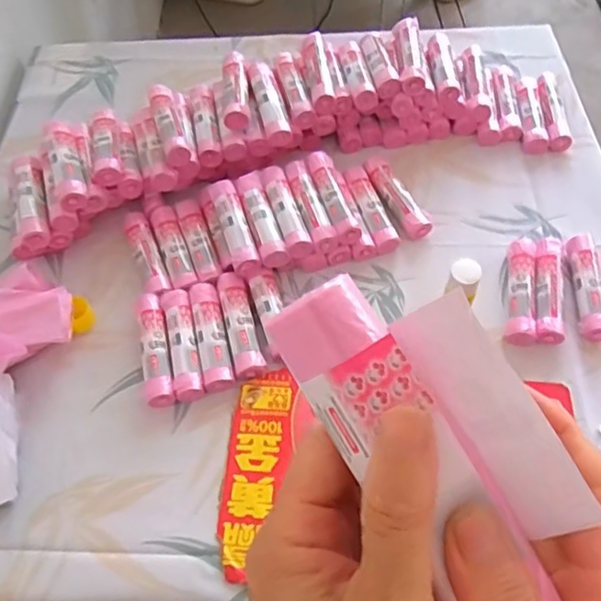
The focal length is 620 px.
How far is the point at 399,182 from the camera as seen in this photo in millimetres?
716

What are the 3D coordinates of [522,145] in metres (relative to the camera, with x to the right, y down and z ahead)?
(0.269, -0.188, 0.751)

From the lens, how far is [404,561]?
16.6 cm

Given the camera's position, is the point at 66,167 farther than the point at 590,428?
Yes

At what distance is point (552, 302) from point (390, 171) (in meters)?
0.238

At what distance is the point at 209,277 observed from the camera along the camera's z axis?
65.5 centimetres

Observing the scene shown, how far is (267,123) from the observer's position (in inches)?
27.53

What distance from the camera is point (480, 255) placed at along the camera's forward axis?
68.7 cm

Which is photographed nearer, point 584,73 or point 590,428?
point 590,428

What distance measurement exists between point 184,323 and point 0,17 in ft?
1.722

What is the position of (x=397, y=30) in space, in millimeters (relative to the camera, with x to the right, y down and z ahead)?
(120, -333, 765)

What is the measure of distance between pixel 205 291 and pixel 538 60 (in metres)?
0.562

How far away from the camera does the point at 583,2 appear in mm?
1530

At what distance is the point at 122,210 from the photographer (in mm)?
709

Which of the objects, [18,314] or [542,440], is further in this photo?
[18,314]

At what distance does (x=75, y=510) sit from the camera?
540mm

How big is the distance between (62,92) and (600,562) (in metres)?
0.854

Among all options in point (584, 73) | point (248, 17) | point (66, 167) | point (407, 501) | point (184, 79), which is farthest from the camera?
point (248, 17)

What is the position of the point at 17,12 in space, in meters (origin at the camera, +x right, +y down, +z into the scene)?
(-0.399, -0.407, 0.876)

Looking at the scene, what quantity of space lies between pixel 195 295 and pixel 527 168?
418 mm

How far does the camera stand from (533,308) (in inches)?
24.36

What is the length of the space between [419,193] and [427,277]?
0.112 meters

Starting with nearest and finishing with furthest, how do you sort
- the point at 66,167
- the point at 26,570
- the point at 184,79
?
the point at 26,570 → the point at 66,167 → the point at 184,79
